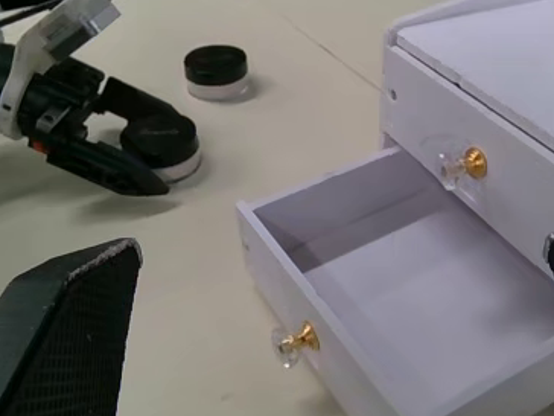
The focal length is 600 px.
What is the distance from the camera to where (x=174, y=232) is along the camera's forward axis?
37.5cm

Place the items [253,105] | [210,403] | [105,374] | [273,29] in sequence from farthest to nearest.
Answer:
[273,29]
[253,105]
[210,403]
[105,374]

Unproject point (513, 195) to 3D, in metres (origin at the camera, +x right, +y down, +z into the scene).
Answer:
(0.099, -0.005, 0.249)

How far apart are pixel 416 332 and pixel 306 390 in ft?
0.204

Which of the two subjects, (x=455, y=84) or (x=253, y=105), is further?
(x=253, y=105)

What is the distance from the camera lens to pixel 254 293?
1.097 ft

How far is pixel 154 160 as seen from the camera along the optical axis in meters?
0.405

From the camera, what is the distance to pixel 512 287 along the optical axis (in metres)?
0.308

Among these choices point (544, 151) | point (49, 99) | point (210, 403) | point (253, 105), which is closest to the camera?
point (544, 151)

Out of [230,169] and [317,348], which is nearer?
[317,348]

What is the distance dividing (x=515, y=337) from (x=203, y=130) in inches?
10.84

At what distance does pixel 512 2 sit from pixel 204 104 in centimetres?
25.8

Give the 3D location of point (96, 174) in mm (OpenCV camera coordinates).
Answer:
(-115, -22, 387)

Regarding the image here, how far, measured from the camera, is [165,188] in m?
0.402

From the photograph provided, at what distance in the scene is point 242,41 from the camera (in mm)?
586

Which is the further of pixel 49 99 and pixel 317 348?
pixel 49 99

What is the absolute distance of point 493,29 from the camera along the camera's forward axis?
0.976ft

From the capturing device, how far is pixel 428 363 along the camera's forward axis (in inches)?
11.28

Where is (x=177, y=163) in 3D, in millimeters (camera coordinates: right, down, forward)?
(-67, -30, 409)

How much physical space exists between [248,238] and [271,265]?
2.3 cm

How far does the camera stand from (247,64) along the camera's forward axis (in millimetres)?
501

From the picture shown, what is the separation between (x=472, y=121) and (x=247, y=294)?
5.99 inches

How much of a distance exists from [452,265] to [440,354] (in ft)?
0.180
